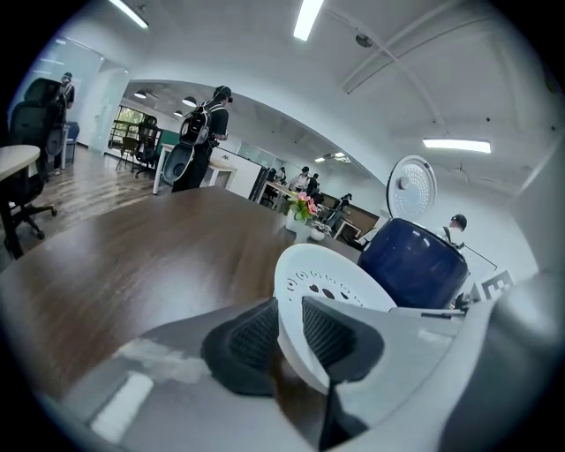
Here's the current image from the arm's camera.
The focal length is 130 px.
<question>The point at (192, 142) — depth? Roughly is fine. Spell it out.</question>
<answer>One thousand seventy-six millimetres.</answer>
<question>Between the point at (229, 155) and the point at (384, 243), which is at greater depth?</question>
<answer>The point at (229, 155).</answer>
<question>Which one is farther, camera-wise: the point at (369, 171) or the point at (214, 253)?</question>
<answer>The point at (369, 171).</answer>
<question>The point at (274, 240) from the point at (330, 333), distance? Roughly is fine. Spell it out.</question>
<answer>Three hundred four millimetres.</answer>
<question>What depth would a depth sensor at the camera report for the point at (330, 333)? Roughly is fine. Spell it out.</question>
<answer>Seventy-two millimetres.</answer>
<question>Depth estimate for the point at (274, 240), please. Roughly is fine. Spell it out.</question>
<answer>Three hundred sixty-seven millimetres.</answer>
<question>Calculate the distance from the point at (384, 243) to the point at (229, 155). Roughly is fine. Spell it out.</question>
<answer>Two thousand seven hundred fifty-nine millimetres.</answer>
